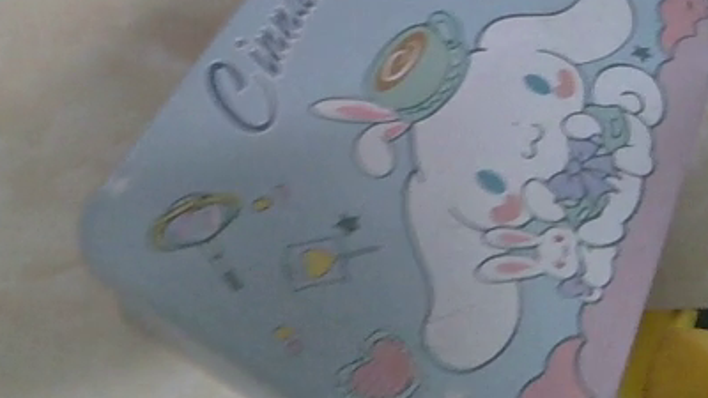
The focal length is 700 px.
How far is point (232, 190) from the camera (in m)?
0.171
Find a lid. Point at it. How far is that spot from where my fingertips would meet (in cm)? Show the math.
Where the fingertips would meet: pixel (300, 360), depth ≈ 9.4 cm
Lid: pixel (413, 172), depth ≈ 17.8 cm
Ahead = object depth − fingertip depth = 17.8 − 9.4 = 8.4 cm
Right of the fingertips ≈ 3.0 cm
Down from the fingertips ≈ -1.7 cm
Total distance = √(ahead² + right² + down²) = √(8.4² + 3.0² + (-1.7)²) = 9.1 cm
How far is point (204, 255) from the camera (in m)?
0.163
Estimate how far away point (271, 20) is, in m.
0.194
